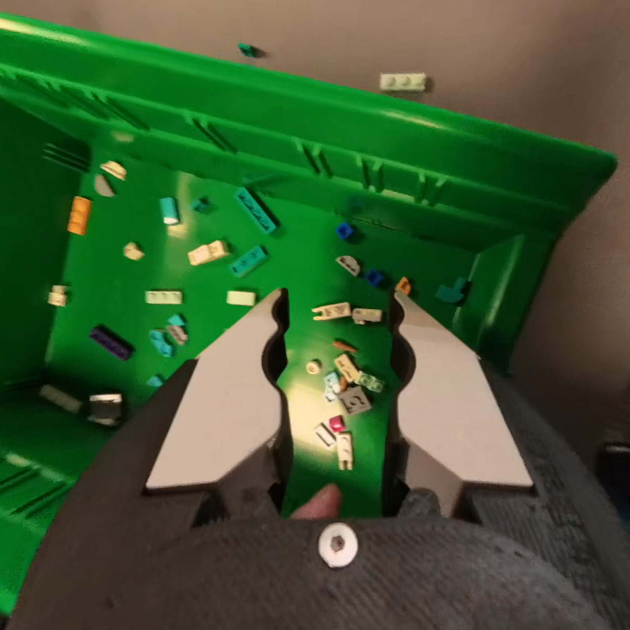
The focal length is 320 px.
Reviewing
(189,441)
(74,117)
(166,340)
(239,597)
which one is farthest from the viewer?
(166,340)

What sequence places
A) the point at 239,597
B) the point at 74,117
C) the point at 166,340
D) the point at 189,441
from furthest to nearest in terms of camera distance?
1. the point at 166,340
2. the point at 74,117
3. the point at 189,441
4. the point at 239,597

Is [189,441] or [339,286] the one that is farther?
[339,286]

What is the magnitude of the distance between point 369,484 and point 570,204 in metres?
0.180

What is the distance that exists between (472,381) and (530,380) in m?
0.123

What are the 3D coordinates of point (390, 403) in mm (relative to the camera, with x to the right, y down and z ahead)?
(47, 55, 192)

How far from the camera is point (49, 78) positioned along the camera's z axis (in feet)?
0.473

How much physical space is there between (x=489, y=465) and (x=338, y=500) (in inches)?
5.73

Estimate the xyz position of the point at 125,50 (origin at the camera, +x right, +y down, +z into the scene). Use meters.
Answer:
(-0.057, -0.081, 0.108)

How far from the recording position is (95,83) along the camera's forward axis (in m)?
0.134

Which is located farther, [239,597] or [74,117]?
[74,117]

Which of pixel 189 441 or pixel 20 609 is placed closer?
pixel 20 609

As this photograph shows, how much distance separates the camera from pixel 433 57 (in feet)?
0.584

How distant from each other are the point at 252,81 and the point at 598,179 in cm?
10.0

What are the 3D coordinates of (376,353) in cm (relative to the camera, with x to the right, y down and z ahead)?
(3.9, 2.4, 19.2)

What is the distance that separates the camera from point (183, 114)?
0.131m

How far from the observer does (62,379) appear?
0.250 m

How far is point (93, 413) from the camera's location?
0.235 meters

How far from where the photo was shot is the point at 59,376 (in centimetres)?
25.0

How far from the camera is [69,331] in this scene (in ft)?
0.806

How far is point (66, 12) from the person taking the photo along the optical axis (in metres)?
0.235

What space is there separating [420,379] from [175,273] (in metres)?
0.188
